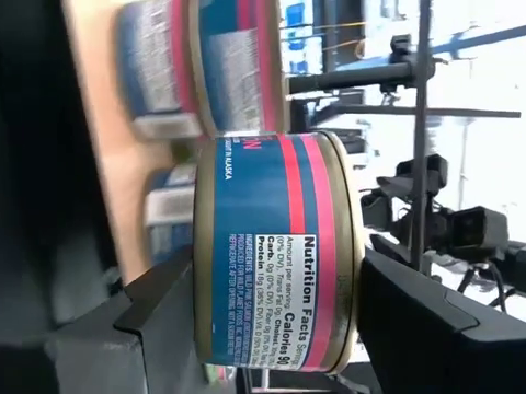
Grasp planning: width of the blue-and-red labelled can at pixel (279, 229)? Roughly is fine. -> 4 centimetres.
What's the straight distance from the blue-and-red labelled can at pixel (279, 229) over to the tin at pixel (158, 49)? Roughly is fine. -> 12 centimetres.
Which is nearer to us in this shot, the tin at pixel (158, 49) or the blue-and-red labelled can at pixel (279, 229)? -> The blue-and-red labelled can.
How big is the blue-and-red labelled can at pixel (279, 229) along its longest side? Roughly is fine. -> 7 centimetres.
